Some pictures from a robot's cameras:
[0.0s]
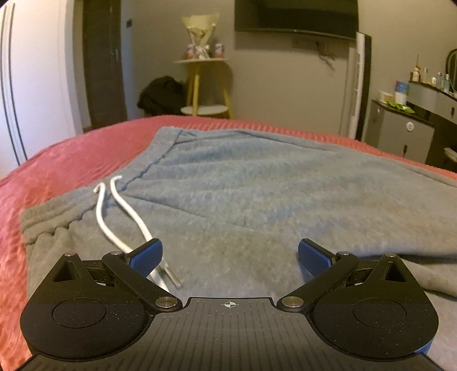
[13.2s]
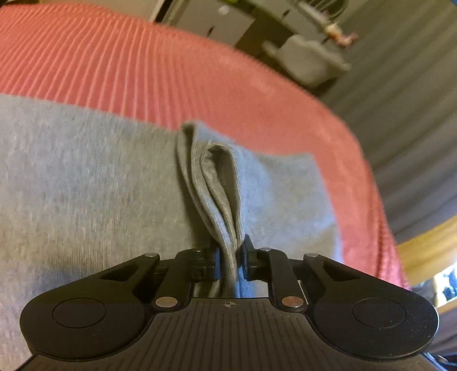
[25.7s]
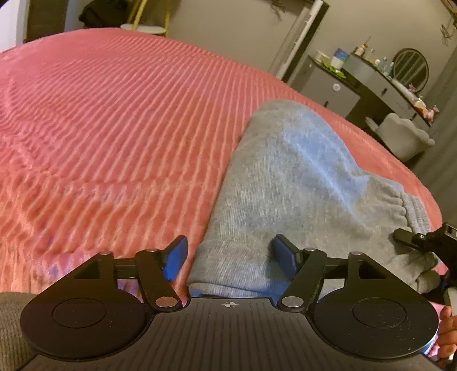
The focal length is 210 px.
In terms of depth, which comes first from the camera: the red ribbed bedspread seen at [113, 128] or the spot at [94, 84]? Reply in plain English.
Checking the red ribbed bedspread seen at [113, 128] against the spot at [94, 84], the one with less depth is the red ribbed bedspread seen at [113, 128].
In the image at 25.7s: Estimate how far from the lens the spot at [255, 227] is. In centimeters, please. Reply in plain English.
The camera sees the spot at [255, 227] at a depth of 15.4 centimeters.
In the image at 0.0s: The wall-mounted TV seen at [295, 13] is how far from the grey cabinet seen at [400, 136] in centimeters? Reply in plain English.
The distance separating the grey cabinet seen at [400, 136] and the wall-mounted TV seen at [295, 13] is roughly 118.5 centimeters.
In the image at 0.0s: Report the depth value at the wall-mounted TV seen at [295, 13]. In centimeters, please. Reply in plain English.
The wall-mounted TV seen at [295, 13] has a depth from the camera of 119.7 centimeters.
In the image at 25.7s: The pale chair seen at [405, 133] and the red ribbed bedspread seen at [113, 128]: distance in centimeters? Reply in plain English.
Between the pale chair seen at [405, 133] and the red ribbed bedspread seen at [113, 128], the distance is 162.5 centimeters.
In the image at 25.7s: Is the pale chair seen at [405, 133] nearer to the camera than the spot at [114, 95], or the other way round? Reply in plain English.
Checking the spot at [114, 95] against the pale chair seen at [405, 133], the one with less depth is the spot at [114, 95].
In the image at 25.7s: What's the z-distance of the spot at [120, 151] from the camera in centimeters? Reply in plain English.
The camera sees the spot at [120, 151] at a depth of 20.5 centimeters.
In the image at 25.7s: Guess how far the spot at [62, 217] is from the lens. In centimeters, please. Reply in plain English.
The z-distance from the camera to the spot at [62, 217] is 13.9 centimeters.
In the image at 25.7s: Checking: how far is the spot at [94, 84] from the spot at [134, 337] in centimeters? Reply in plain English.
The actual distance between the spot at [94, 84] and the spot at [134, 337] is close to 35.3 centimeters.
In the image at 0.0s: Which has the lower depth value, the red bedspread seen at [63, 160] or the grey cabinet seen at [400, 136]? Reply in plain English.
Comparing the red bedspread seen at [63, 160] and the grey cabinet seen at [400, 136], the smaller distance from the camera belongs to the red bedspread.
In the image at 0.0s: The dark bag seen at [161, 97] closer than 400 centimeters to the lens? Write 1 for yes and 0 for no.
1
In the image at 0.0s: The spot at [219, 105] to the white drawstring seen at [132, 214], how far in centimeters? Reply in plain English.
The spot at [219, 105] and the white drawstring seen at [132, 214] are 180.1 centimeters apart.
